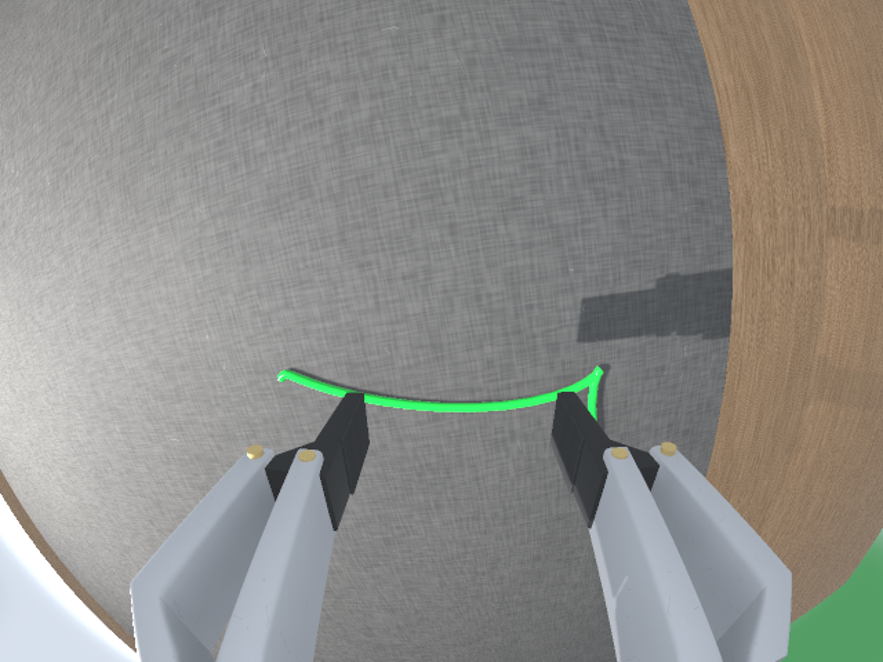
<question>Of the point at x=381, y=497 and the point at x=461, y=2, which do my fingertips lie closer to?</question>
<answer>The point at x=381, y=497</answer>
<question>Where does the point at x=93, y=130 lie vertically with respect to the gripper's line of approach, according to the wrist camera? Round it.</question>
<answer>Up: 15 cm</answer>
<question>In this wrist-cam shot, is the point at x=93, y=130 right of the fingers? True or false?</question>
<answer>False</answer>
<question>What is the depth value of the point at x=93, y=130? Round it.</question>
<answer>15 cm</answer>
